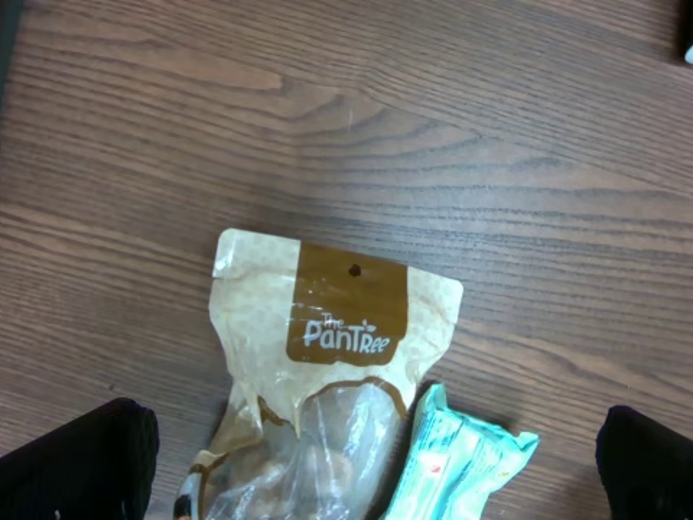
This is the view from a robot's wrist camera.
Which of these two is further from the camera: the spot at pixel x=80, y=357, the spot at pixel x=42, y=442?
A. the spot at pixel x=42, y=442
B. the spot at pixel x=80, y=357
B
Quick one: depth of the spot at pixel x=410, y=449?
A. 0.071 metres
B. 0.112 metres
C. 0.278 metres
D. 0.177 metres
C
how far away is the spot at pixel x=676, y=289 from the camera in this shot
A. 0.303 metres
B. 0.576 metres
A
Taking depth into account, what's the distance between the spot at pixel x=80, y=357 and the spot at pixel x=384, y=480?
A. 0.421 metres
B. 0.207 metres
B
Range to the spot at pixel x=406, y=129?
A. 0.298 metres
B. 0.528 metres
A
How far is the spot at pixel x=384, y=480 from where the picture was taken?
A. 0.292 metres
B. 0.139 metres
A
